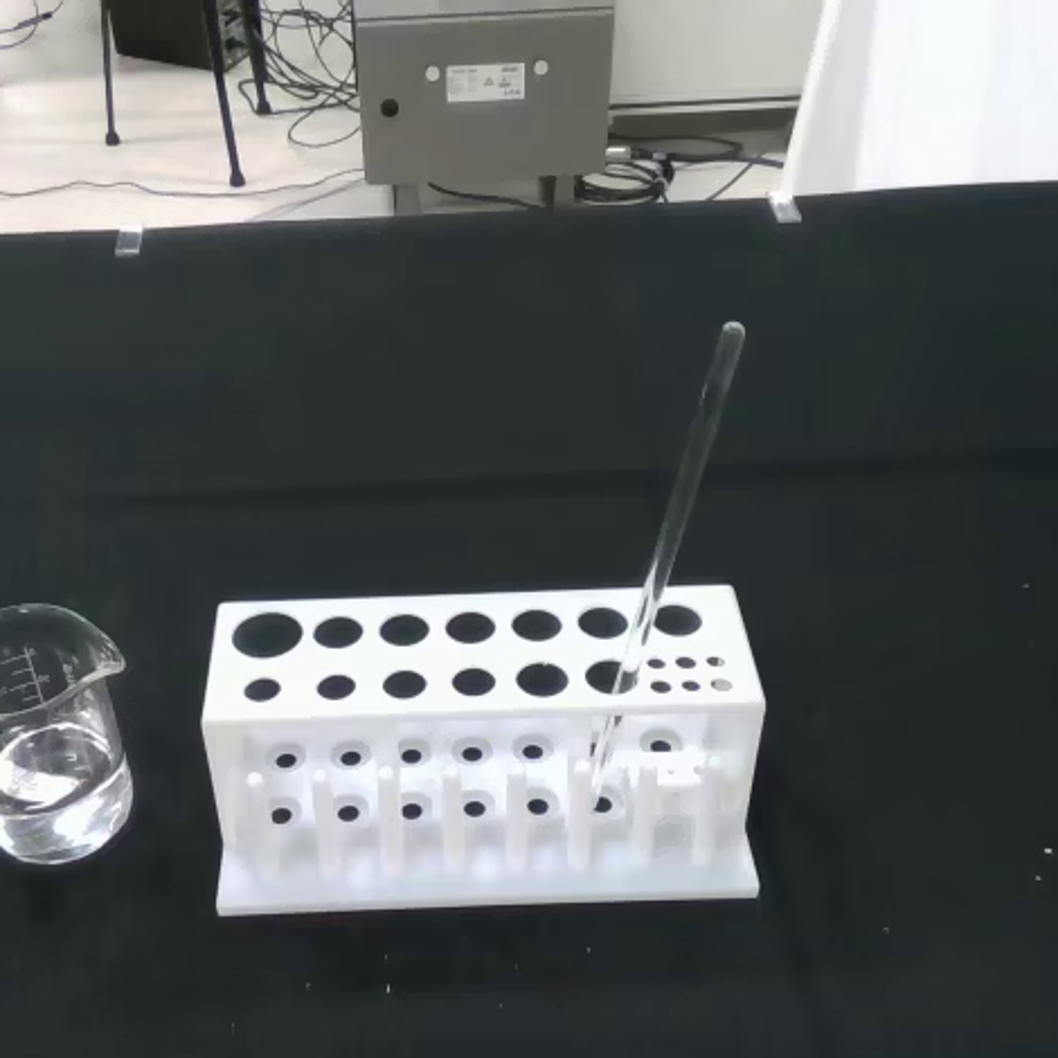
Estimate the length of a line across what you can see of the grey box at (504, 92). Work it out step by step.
Physical span: about 43.2 cm
Edge pixels: (361, 92), (608, 92)
Apparent span = 608 - 361 = 247 px
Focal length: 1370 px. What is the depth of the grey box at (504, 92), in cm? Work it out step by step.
Distance from the camera = focal length * physical span / apparent span = 1370 * 43.2 / 247 = 239.6 cm
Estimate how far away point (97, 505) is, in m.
0.81
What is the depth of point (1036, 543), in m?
0.76
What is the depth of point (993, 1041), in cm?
53.8
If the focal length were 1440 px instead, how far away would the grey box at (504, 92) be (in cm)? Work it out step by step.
Distance from the camera = focal length * physical span / apparent span = 1440 * 43.2 / 247 = 251.9 cm
